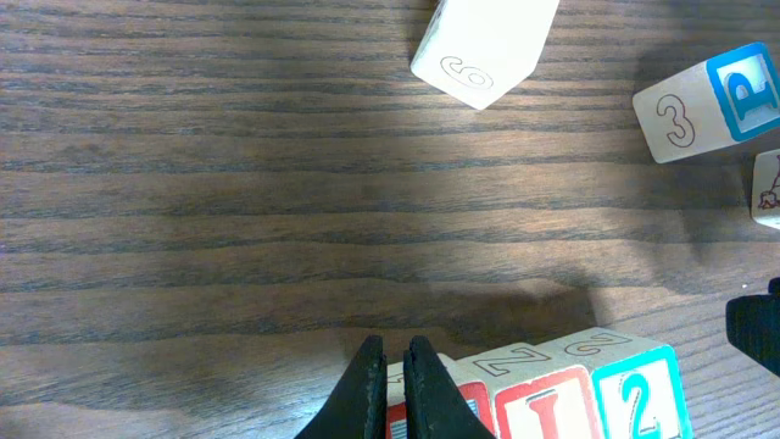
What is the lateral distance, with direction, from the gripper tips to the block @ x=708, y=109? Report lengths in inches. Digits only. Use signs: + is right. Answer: +4.2
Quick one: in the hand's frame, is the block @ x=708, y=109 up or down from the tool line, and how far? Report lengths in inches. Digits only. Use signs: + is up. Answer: +1.9
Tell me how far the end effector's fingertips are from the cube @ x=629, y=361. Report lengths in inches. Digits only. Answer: 2.7
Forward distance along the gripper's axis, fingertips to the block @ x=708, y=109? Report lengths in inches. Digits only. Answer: 2.5
